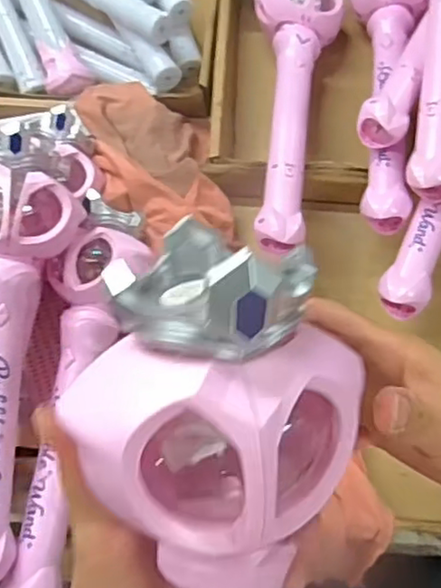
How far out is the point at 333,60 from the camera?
0.755 meters

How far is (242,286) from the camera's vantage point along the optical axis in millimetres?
180

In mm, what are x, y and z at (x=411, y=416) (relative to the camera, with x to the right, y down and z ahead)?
(72, 46, 225)

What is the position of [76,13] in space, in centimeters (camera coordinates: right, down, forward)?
(-15.6, -31.6, 74.2)

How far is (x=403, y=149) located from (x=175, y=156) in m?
0.238

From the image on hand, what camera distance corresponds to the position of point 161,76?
70.4 centimetres

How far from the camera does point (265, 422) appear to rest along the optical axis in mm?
190

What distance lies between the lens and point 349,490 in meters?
0.553

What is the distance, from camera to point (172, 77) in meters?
0.707

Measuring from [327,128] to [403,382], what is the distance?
51.7 centimetres

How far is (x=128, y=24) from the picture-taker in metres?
0.712

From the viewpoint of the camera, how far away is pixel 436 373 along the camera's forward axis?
0.257 metres

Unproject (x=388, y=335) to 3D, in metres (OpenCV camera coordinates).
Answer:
(0.074, 0.018, 0.266)

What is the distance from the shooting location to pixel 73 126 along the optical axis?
656 mm

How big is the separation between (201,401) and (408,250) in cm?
43.5
